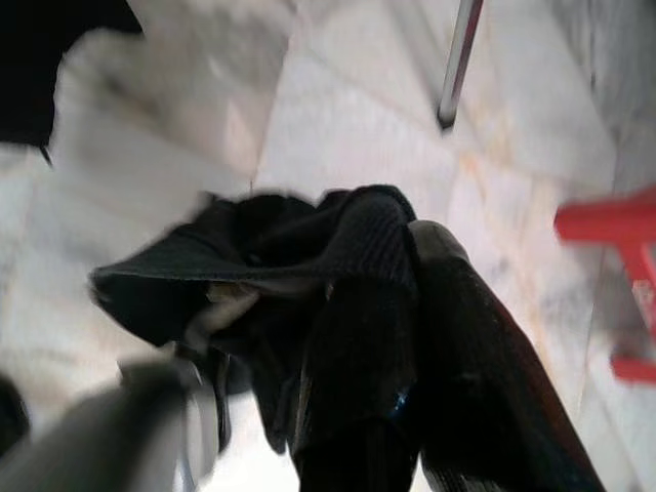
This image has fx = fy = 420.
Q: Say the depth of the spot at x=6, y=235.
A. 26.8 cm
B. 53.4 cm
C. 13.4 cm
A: B
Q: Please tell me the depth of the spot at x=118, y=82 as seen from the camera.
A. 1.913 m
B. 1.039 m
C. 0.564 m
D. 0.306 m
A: C
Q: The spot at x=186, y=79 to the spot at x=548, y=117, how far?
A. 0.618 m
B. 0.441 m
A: A
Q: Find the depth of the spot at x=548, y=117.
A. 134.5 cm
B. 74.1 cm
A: B
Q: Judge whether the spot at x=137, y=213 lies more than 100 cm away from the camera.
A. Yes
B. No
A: B
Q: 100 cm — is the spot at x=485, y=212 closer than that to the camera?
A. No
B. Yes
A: B
